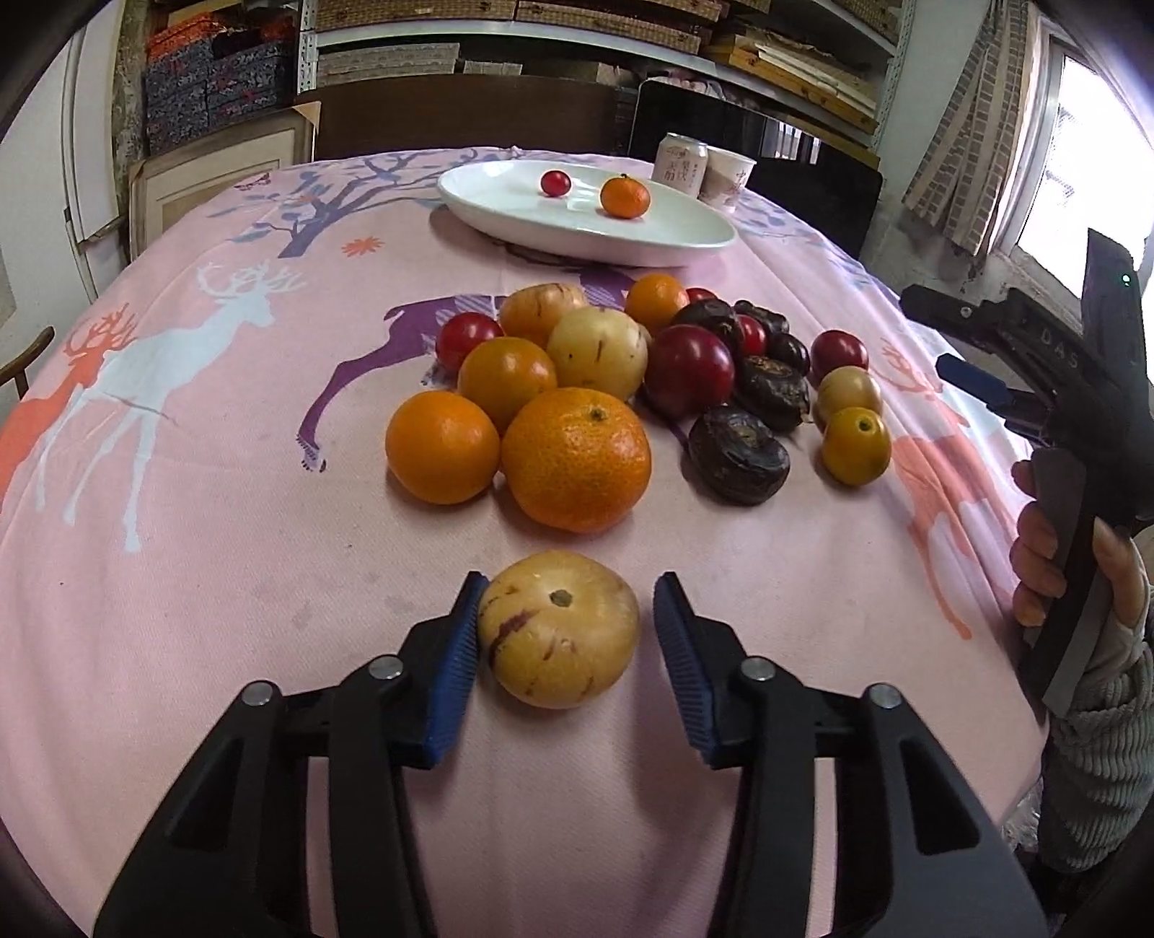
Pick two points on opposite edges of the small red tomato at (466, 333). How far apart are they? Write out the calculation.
Real size ≈ 2.8 cm
Edges: (437, 358), (489, 316)
Size in the image = sqrt((489 - 437)^2 + (358 - 316)^2) = 67 px
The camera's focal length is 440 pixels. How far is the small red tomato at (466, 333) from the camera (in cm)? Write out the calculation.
Depth = focal length * real size / size in the image = 440 * 2.8 / 67 = 18.4 cm
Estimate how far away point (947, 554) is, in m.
0.164
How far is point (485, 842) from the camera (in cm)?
8.0
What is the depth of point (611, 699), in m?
0.112
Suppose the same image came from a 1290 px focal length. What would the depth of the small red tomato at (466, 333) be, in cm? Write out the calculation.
Depth = focal length * real size / size in the image = 1290 * 2.8 / 67 = 53.9 cm
